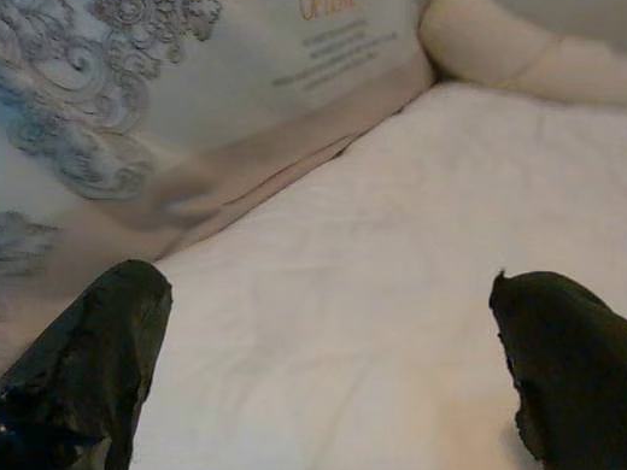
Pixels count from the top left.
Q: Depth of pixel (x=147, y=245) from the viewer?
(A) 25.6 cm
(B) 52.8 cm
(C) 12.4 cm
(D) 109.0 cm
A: B
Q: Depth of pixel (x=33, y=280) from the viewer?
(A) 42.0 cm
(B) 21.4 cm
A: A
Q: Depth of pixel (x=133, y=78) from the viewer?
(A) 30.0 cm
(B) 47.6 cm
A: B
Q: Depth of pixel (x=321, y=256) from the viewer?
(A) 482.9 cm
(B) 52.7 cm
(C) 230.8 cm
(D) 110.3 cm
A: B
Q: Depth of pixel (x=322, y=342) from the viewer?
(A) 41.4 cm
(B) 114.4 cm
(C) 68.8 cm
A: A
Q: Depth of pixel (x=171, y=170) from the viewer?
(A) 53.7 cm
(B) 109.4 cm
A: A
